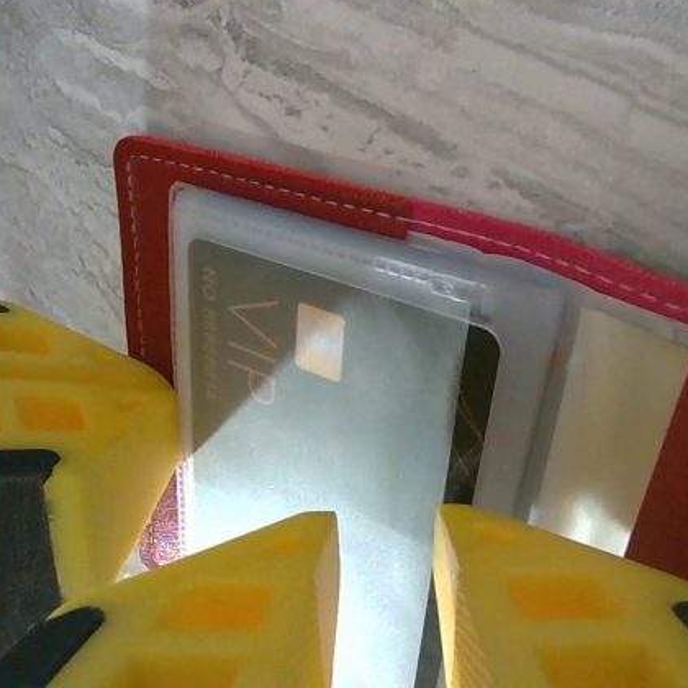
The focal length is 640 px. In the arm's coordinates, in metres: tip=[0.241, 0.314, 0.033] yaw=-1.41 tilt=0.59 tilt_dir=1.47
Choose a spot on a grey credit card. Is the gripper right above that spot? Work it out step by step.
Grey credit card: at (339, 397)
Where the gripper would land: (407, 516)
Offset right in the image ≈ -0.011 m
Offset up in the image ≈ 0.018 m
Image right, in the arm's axes = (cos(yaw), sin(yaw)) = (cos(-1.41), sin(-1.41)) = (0.160, -0.987)
Image up, in the arm's axes = (-sin(yaw), cos(yaw)) = (0.987, 0.160)
Move = offset right × image right + offset up × image up = -0.011 × (0.160, -0.987) + 0.018 × (0.987, 0.160) = (0.016, 0.014) m
Target = tip + move = (0.241, 0.314) + (0.016, 0.014) = (0.257, 0.328) m
Distance to move = √(0.016² + 0.014²) = 0.021 m
Lined up (within 0.02 m)? 0.021 ≥ 0.02, so no
